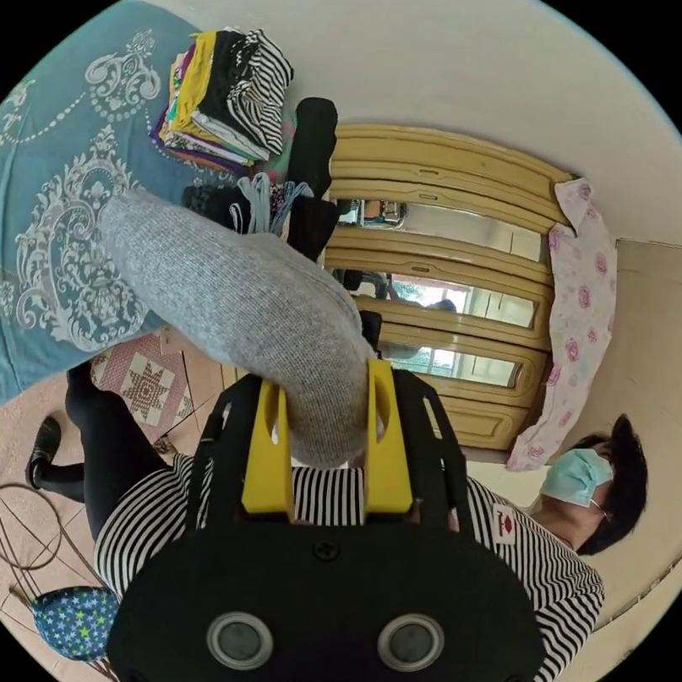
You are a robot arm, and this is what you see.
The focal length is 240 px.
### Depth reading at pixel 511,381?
105.9 centimeters.

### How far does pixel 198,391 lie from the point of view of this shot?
123.1 centimeters.

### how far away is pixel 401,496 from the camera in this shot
6.0 centimeters.

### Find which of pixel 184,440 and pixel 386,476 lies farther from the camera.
Pixel 184,440.

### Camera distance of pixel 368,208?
97.7 centimeters.

